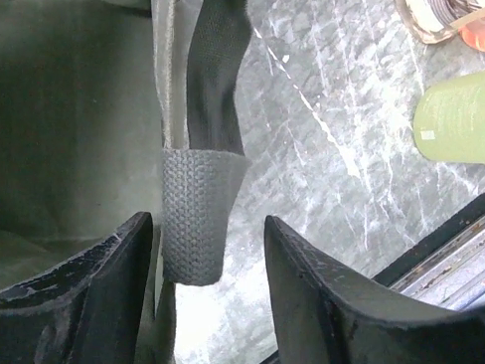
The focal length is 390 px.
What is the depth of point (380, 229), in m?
0.433
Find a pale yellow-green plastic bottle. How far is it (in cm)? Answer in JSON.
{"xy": [471, 116], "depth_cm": 33.6}
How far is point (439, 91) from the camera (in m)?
0.393
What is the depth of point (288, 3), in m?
0.411
